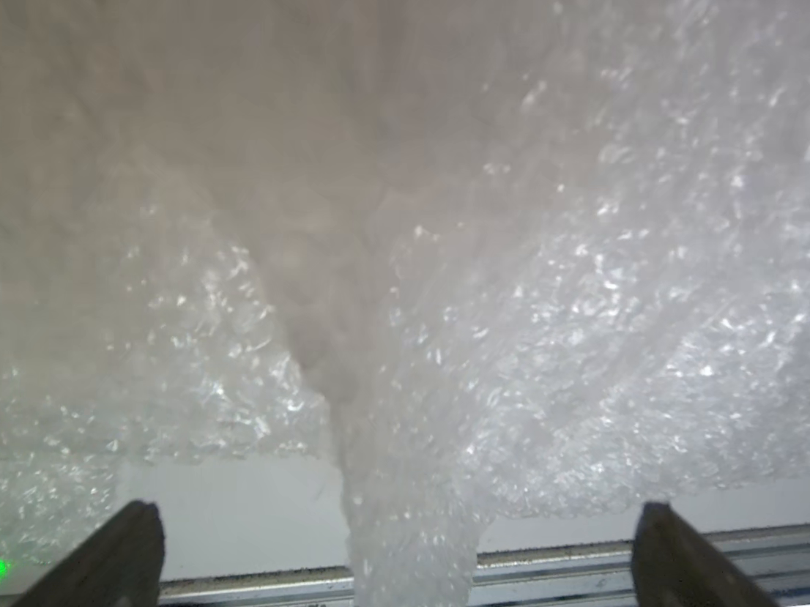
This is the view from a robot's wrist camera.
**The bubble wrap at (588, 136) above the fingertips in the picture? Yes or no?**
Yes.

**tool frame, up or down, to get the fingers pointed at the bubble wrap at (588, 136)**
It's up.

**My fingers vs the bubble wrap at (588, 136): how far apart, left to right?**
Something like 1.7 in right.

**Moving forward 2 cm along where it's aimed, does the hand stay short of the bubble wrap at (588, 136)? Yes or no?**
yes

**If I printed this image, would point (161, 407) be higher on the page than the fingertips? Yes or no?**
Yes.

